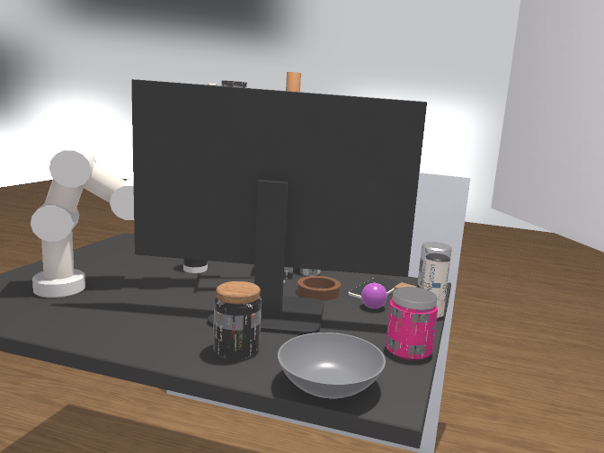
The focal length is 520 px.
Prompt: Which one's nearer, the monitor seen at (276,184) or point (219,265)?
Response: the monitor seen at (276,184)

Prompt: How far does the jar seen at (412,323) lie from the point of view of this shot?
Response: 34.7 inches

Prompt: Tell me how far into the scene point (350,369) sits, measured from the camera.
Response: 33.3 inches

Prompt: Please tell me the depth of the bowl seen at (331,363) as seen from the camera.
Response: 34.0 inches

